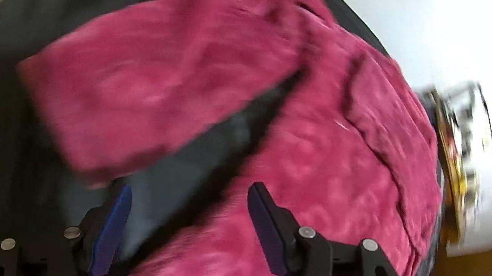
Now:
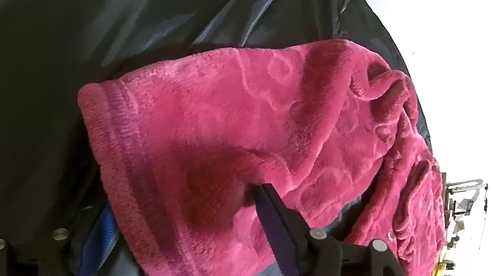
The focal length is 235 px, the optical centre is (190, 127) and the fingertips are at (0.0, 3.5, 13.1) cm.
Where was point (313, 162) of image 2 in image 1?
[195, 63]
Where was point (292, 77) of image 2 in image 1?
[165, 15]
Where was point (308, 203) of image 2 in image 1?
[201, 94]
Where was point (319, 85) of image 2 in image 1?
[188, 11]
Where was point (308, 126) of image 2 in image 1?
[182, 40]
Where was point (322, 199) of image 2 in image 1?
[219, 89]
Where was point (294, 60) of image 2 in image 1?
[167, 3]
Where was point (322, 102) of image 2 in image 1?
[192, 21]
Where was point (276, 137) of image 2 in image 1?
[152, 54]
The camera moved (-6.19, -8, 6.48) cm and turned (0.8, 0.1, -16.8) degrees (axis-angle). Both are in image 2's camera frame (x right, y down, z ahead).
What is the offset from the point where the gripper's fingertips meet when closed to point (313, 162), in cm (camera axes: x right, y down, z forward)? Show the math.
In image 1: (195, 63)
Lens distortion: too large to triangulate
Estimated depth ≈ 13.9 cm
Right of the camera ≈ 8.1 cm
Down from the camera ≈ 2.3 cm
Offset = (right, down, depth) − fingertips = (8.1, 2.3, 13.9) − (0.0, 3.5, 13.1) = (8.1, -1.2, 0.8) cm
Between the fingers? no
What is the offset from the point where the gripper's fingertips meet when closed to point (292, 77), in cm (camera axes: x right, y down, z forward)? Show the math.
In image 1: (165, 15)
Lens distortion: too large to triangulate
Estimated depth ≈ 15.8 cm
Right of the camera ≈ 7.5 cm
Down from the camera ≈ -3.7 cm
Offset = (right, down, depth) − fingertips = (7.5, -3.7, 15.8) − (0.0, 3.5, 13.1) = (7.5, -7.2, 2.7) cm
Between the fingers? no
